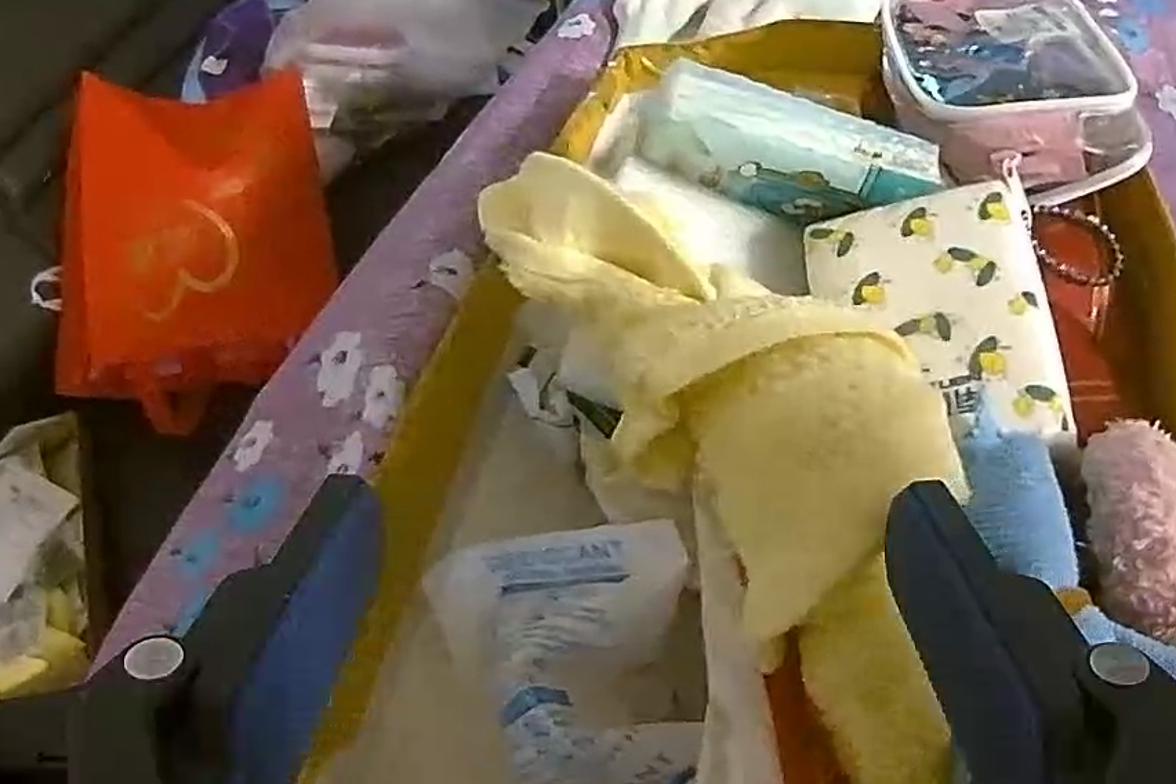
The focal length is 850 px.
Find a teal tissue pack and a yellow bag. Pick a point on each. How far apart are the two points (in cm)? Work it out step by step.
Teal tissue pack: at (791, 156), depth ≈ 20.5 cm
Yellow bag: at (1160, 325), depth ≈ 18.8 cm
Offset across the image ≈ 10.5 cm
Depth offset = 20.5 − 18.8 = 1.7 cm
Total distance = √(offset across the image² + depth offset²) = √(10.5² + 1.7²) = 10.6 cm
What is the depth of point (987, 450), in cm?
14.0
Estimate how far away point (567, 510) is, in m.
0.20
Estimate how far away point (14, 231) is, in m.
0.78
